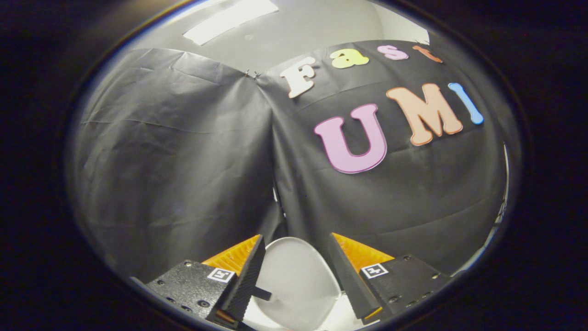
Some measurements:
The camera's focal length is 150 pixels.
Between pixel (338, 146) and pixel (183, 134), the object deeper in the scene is pixel (338, 146).
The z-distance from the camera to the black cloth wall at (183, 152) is 40 centimeters.
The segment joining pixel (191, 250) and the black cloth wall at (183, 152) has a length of 37 centimeters.
